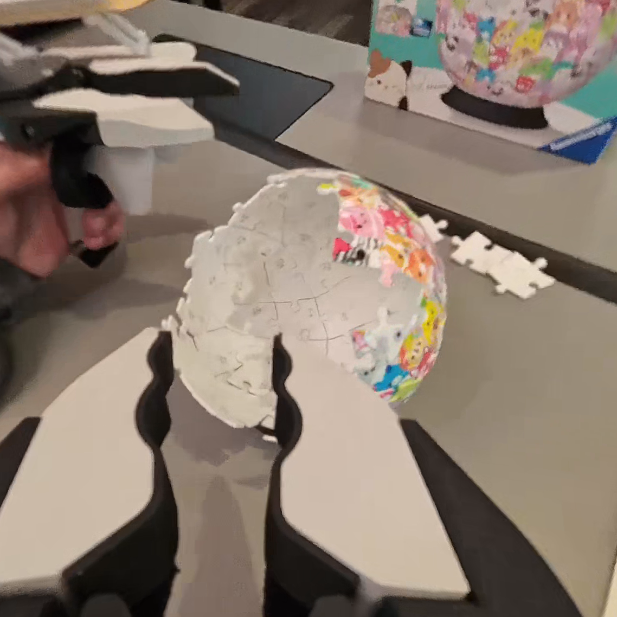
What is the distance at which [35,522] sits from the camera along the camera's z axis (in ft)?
0.191

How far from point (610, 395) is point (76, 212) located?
1.118 ft

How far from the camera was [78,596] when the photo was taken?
5.1 centimetres

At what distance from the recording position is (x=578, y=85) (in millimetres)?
353

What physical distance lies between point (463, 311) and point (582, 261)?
83 millimetres

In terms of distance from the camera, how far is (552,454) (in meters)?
0.250

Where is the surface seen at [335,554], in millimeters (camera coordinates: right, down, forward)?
(4, 37, 63)

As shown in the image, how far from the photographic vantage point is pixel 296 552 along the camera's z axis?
2.56 inches

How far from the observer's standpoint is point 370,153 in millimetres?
404

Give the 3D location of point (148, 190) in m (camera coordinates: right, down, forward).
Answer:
(-0.093, -0.065, 0.244)

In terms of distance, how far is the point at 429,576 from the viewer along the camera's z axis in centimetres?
6.3

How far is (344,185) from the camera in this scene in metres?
0.187

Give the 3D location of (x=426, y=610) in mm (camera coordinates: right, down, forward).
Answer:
(16, 41, 58)

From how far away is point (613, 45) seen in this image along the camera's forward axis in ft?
1.081

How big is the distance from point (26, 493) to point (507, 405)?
10.16 inches
